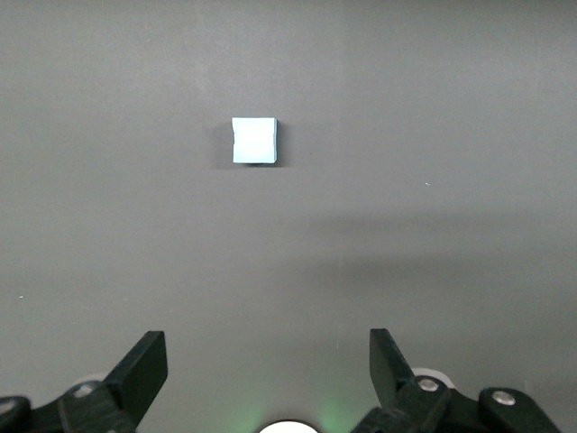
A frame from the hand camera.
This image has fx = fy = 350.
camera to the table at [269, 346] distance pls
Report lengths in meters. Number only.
0.639

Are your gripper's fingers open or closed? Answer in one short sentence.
Your gripper's fingers are open.

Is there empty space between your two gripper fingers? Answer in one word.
Yes

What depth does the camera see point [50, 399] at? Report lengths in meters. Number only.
0.674

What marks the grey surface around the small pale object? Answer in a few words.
Faint smudges and tiny white specks

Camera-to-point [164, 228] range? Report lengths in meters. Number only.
0.585

